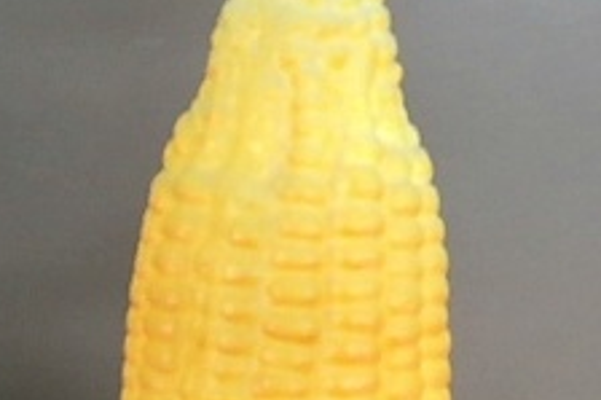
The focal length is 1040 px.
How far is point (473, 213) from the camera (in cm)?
37.3
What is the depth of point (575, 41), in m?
0.36
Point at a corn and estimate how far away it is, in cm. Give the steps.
Pixel: (285, 355)
Edges: (127, 355), (449, 374)
Apparent span = sqrt((449 - 127)**2 + (374 - 355)**2) = 323 px
True span ~ 4.7 cm
Distance from the camera = focal length * true span / apparent span = 1040 * 4.7 / 323 = 15.1 cm
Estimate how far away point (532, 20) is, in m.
0.35
